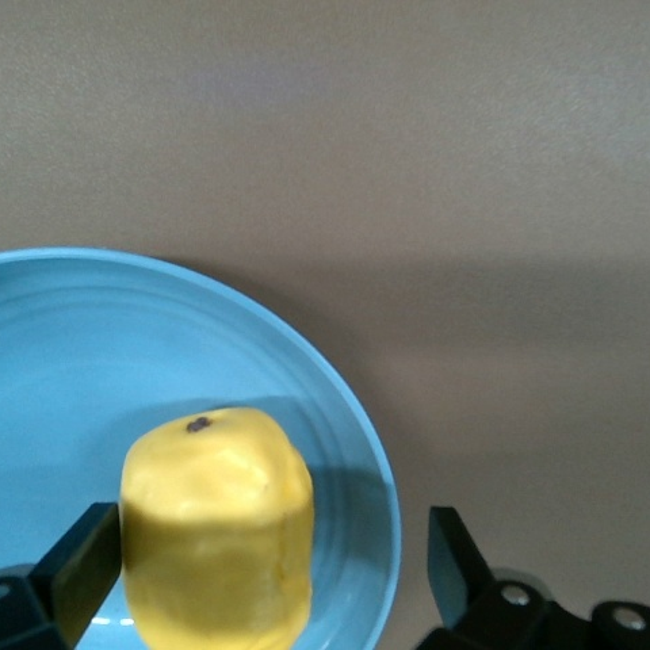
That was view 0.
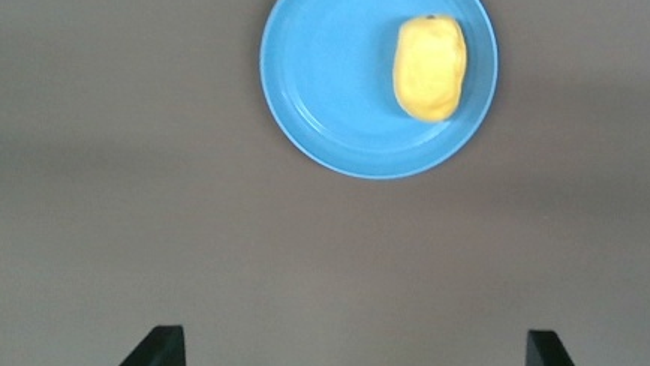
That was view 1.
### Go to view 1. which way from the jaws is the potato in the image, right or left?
right

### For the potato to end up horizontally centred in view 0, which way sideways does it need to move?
right

